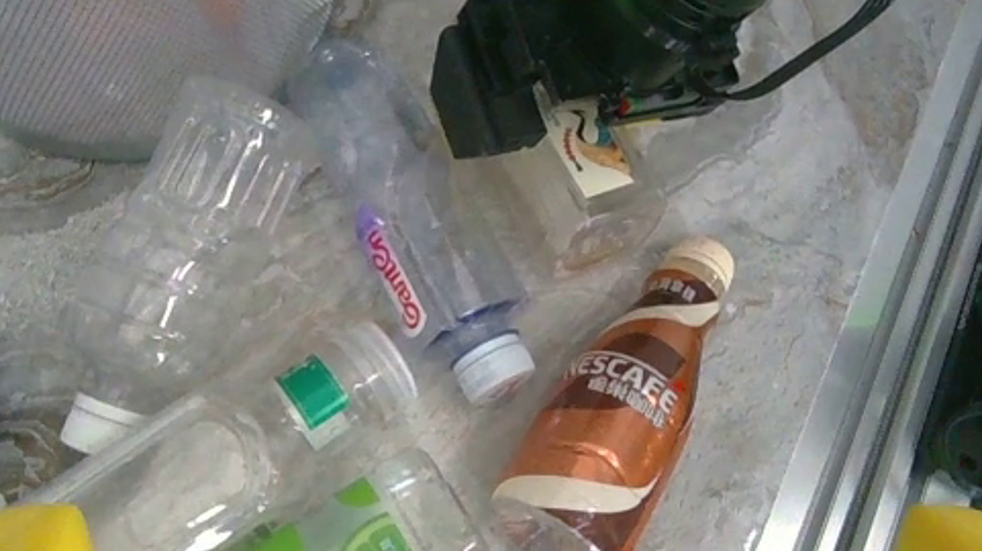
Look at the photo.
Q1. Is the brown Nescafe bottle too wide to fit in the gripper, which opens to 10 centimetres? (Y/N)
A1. N

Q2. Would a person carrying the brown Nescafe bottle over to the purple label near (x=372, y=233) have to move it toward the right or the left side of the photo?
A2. left

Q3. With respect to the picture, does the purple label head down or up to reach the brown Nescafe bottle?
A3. down

